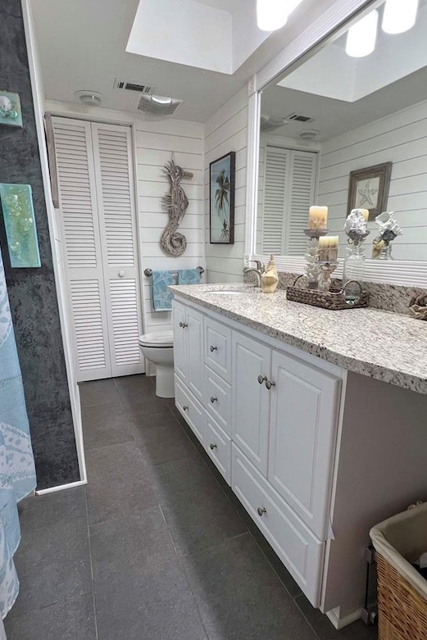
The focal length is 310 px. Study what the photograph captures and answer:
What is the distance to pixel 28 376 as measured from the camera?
4.68 feet

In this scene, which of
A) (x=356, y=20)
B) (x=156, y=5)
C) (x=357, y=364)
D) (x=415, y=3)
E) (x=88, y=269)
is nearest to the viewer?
(x=357, y=364)

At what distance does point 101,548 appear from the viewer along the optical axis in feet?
4.26

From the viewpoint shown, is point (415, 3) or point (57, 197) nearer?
point (415, 3)

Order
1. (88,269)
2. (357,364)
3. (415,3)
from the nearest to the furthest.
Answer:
(357,364)
(415,3)
(88,269)

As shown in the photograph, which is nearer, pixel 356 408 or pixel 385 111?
pixel 356 408

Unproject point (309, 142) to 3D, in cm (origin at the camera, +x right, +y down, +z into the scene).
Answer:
(49, -90, 149)

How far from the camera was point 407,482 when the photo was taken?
0.94 meters

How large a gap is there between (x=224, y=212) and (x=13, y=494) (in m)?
1.98

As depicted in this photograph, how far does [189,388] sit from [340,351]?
126 cm

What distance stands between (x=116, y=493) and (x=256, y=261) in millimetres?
1471

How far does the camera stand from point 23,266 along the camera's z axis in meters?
1.28

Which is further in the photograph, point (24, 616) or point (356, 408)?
point (24, 616)

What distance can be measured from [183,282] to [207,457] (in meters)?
1.45

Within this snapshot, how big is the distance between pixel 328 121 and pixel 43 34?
1460 millimetres

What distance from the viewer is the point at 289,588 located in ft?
3.70

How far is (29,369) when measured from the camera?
4.66 ft

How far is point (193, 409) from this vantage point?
6.01ft

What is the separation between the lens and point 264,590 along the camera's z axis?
1.12 meters

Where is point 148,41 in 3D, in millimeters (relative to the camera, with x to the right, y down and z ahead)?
(-339, -1469, 1538)

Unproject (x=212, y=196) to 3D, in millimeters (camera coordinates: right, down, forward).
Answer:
(-4, -1007, 2417)

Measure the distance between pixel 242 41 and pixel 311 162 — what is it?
2.68ft

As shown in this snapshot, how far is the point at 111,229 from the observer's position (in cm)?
254
